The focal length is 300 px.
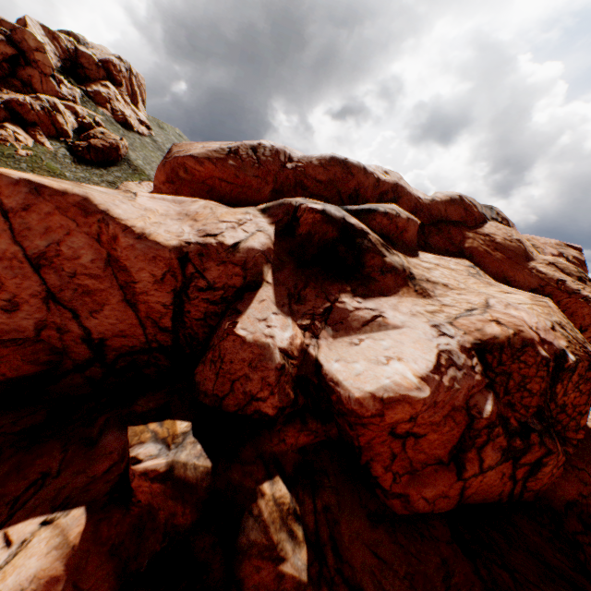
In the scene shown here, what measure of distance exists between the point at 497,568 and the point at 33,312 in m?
23.2

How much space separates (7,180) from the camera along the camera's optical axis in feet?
46.9

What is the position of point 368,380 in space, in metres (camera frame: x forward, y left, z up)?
(12.29, -3.05, -3.55)

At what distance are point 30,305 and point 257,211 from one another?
46.1ft

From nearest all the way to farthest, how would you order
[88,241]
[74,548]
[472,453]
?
1. [74,548]
2. [472,453]
3. [88,241]

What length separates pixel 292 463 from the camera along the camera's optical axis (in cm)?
1262

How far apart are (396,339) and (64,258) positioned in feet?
56.8

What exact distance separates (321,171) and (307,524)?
22.6m

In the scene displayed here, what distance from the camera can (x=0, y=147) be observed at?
40.6 meters

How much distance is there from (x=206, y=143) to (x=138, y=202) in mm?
12191

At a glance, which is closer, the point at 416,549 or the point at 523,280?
the point at 416,549

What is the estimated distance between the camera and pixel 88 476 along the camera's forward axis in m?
11.6

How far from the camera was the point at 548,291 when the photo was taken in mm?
24922

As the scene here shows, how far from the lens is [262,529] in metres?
10.4

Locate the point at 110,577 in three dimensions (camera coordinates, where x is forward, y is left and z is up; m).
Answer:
(10.08, 6.31, -9.62)

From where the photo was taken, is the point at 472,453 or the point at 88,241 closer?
the point at 472,453

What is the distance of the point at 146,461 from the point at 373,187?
77.4 ft

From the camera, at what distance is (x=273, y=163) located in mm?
24422

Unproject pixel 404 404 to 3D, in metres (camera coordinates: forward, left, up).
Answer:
(11.45, -4.20, -4.24)

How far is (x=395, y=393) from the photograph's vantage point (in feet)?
38.3

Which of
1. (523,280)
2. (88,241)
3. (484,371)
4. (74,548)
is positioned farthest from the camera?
(523,280)

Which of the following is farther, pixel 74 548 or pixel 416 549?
pixel 416 549

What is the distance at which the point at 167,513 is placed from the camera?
10.6 m
